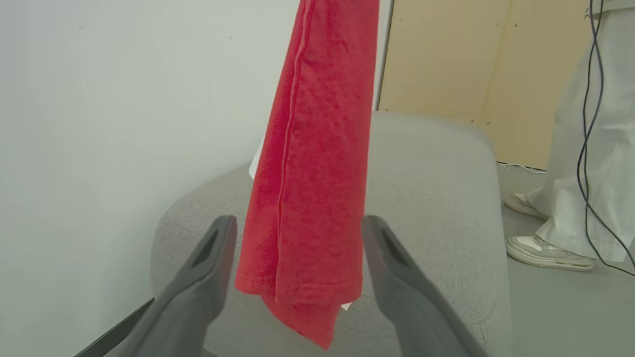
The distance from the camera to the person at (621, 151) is 0.765 meters.
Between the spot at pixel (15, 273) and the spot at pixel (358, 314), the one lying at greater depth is the spot at pixel (15, 273).
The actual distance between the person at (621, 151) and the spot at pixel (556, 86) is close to 1.038 meters.
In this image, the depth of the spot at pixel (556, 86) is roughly 1.602 meters.
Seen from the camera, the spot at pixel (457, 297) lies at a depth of 0.356 meters.
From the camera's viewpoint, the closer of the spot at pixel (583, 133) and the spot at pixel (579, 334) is the spot at pixel (579, 334).
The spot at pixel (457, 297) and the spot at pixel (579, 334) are 0.619 meters apart.
